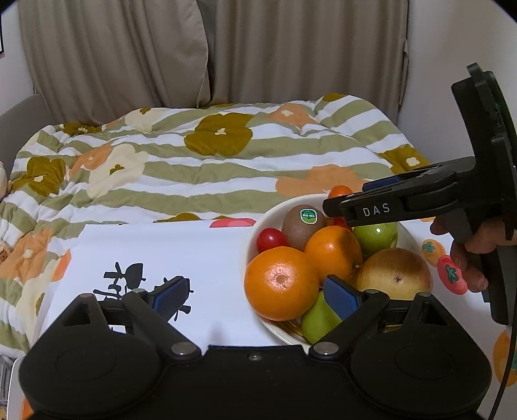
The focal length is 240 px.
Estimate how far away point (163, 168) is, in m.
0.705
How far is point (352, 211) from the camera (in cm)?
16.1
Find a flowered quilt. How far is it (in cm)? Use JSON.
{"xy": [155, 165], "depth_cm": 71.1}
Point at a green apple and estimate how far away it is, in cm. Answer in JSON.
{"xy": [320, 318], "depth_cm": 16.9}
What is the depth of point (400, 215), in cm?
12.7
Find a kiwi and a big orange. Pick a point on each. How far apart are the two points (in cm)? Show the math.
Kiwi: at (304, 219), depth ≈ 24.7 cm
Big orange: at (280, 280), depth ≈ 17.1 cm
Difference across the image ≈ 5.6 cm
Depth difference = 24.7 - 17.1 = 7.6 cm
Distance = sqrt(difference across the image^2 + depth difference^2) = sqrt(5.6^2 + 7.6^2) = 9.4 cm
